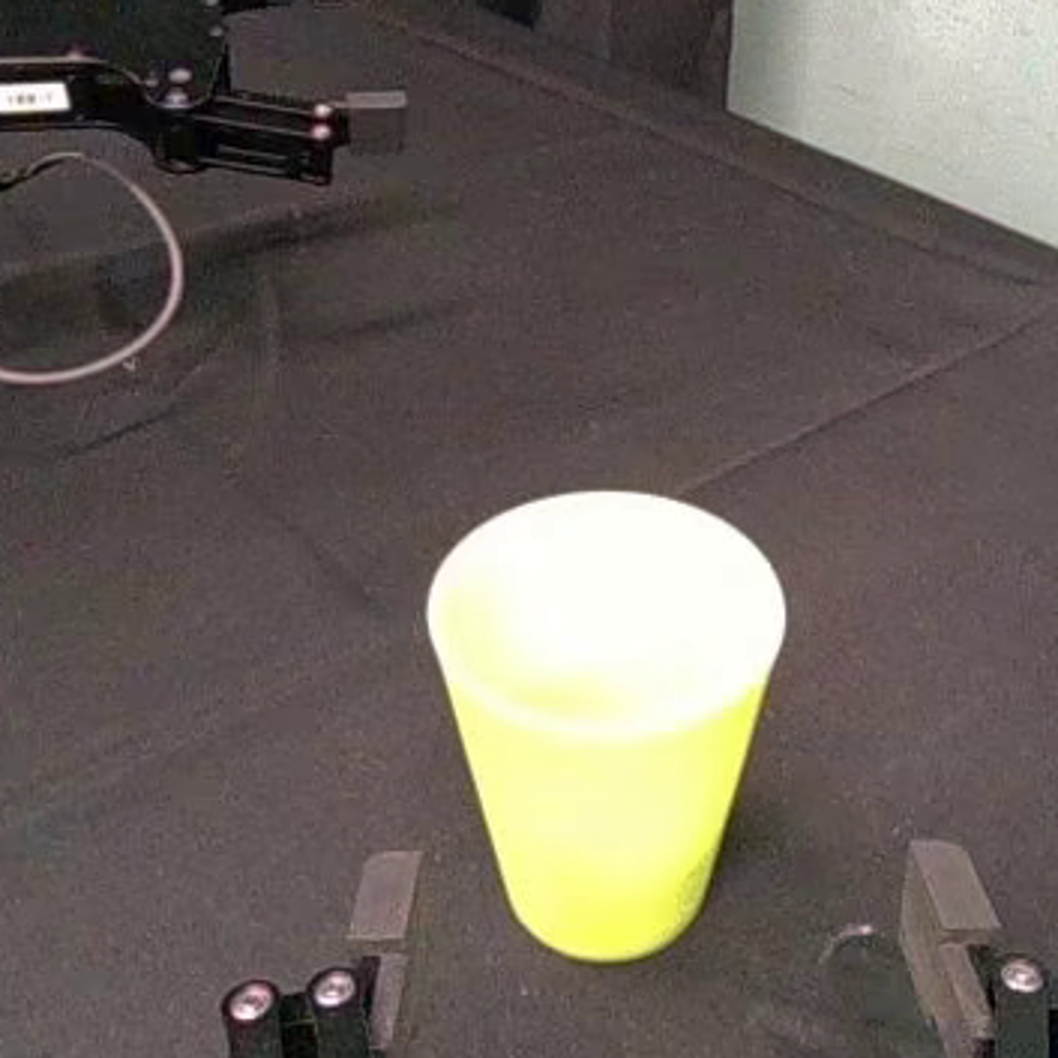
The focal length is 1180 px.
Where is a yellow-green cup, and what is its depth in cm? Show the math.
Pixel: (609, 624)
Opposite edges: (570, 494), (695, 913)
Apparent size = √((695 - 570)² + (913 - 494)²) = 437 px
True size ≈ 9.0 cm
Distance from the camera = focal length · true size / apparent size = 1180 · 9.0 / 437 = 24.3 cm
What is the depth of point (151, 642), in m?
0.322
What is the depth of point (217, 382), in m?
0.428
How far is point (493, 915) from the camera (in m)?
0.255
